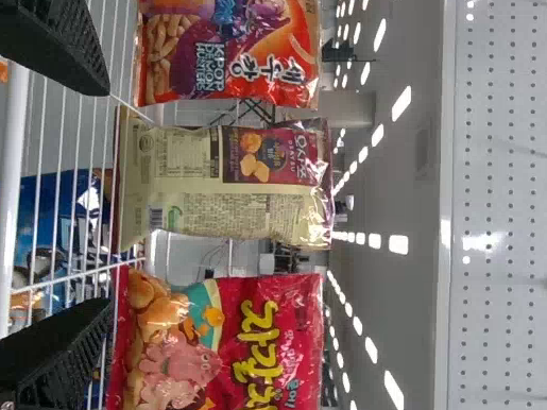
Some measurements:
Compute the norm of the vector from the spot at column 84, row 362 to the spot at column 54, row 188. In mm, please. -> 349
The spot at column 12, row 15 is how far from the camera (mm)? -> 106
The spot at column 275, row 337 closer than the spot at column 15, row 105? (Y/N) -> N.
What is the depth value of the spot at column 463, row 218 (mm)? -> 486
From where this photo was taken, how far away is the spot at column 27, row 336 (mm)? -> 134
